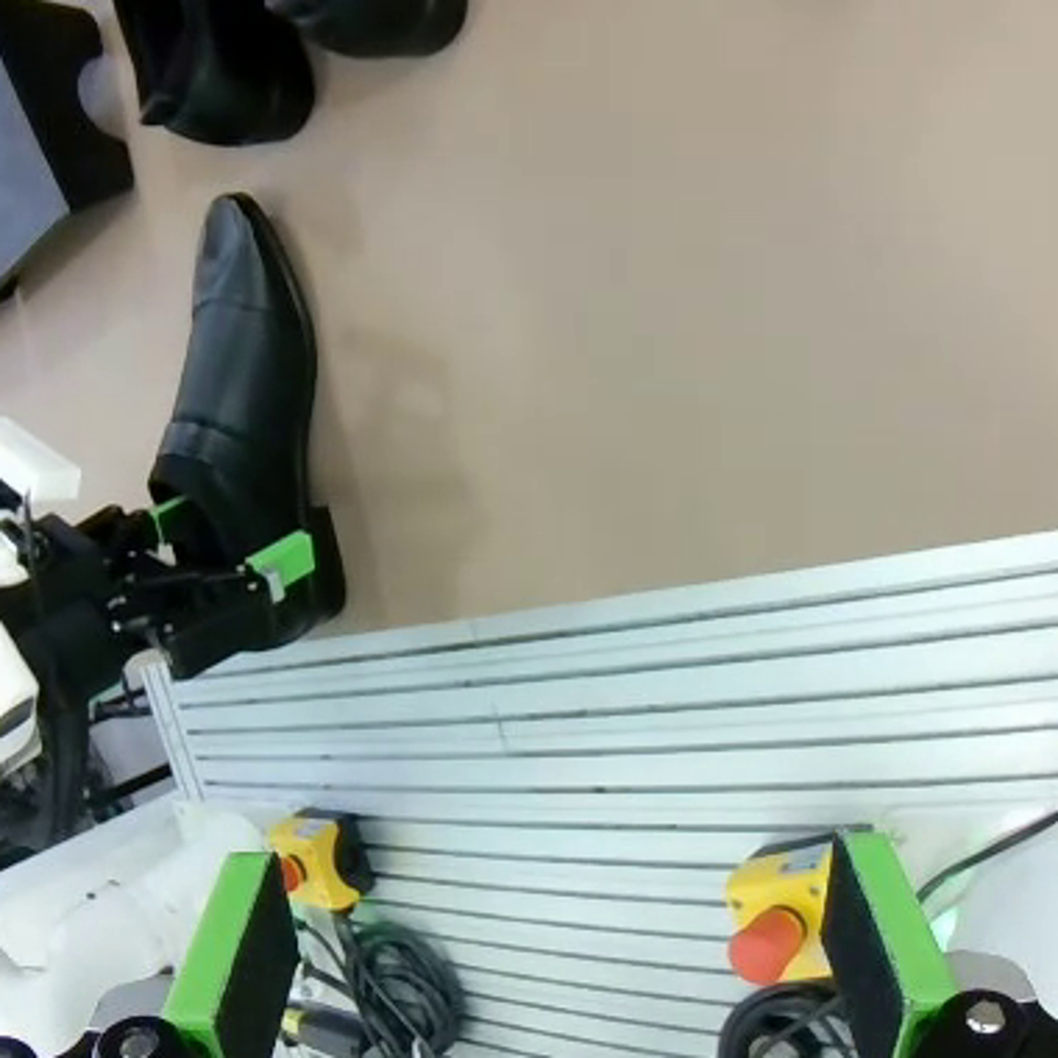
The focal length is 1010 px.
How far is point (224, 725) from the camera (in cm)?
101.1
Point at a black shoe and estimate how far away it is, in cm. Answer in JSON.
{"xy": [238, 438], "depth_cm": 54.9}
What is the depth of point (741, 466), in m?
0.442
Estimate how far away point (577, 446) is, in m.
0.491
